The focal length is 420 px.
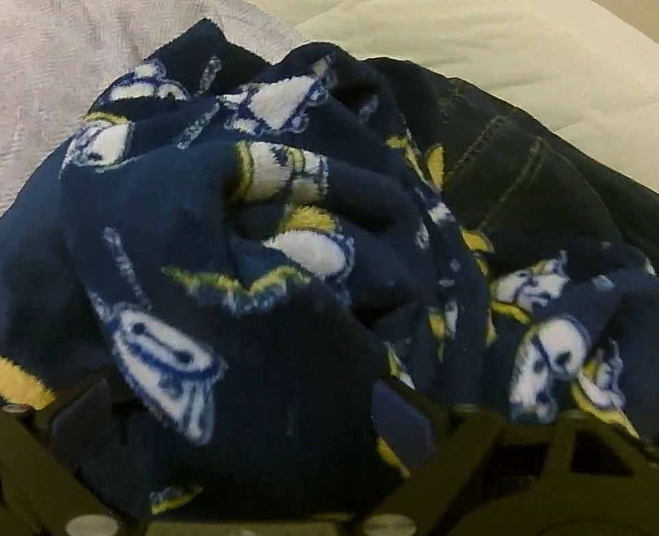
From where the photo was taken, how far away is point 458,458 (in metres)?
0.08

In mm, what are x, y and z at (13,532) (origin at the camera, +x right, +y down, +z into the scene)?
(-45, 42, 43)

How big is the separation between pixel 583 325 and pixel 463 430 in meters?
0.13

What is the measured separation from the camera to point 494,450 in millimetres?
86

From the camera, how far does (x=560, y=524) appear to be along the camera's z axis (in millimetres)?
55

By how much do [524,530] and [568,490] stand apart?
0.02 m

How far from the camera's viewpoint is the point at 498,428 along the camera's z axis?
0.09m

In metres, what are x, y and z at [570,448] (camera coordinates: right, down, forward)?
(0.055, 0.039, 0.079)

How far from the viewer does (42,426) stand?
8.2cm

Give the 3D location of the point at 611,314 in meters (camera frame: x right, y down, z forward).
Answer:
(0.141, 0.023, 0.179)

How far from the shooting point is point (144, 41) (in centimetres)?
30.5

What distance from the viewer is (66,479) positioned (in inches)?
2.38

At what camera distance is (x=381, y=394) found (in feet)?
0.41

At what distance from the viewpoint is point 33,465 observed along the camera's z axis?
0.06m

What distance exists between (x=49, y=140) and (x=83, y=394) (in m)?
0.27

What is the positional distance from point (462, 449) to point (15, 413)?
103 millimetres
